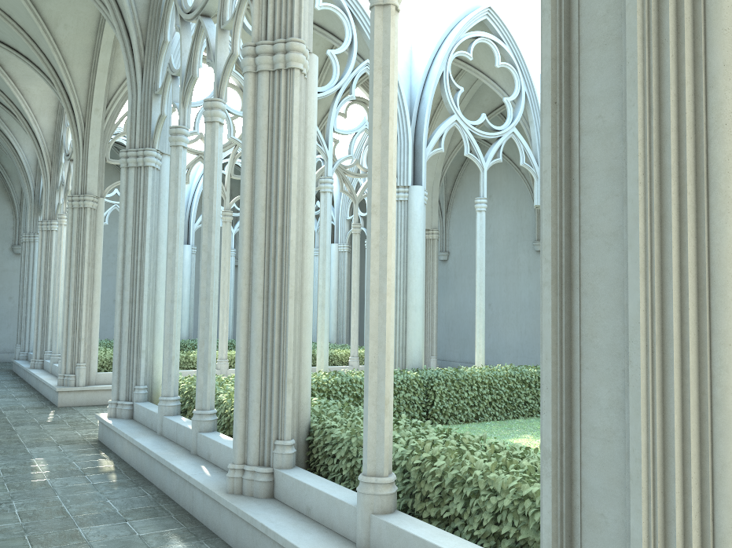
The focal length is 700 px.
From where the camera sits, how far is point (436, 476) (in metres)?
4.30

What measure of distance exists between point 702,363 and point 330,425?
3841 mm

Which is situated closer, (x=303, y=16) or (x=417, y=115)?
(x=303, y=16)

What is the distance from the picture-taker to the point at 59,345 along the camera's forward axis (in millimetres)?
16182

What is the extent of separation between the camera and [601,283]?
105 inches

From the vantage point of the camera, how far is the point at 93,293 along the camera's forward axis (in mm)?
13740

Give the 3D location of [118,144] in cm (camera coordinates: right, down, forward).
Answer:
(-858, -451, 2414)

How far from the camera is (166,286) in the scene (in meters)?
8.37

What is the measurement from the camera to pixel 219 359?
49.7 ft

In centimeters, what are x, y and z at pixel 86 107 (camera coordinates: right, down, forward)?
(-548, -327, 1364)

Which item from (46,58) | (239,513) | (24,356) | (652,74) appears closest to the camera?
(652,74)

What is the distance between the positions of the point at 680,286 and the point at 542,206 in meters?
0.71

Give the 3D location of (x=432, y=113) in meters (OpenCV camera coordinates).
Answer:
(1.66, -4.01, 17.34)

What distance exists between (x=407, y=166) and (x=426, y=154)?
0.56 metres

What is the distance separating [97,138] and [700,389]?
13.4m

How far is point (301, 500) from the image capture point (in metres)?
5.09

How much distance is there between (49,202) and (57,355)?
4092 mm

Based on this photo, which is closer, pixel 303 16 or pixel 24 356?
pixel 303 16

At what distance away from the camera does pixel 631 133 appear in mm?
2474

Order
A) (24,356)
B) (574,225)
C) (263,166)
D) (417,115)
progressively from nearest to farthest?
(574,225) < (263,166) < (417,115) < (24,356)

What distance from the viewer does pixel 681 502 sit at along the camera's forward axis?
7.76 feet

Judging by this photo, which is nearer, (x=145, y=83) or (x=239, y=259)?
(x=239, y=259)

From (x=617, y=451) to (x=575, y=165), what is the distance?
1.12 meters
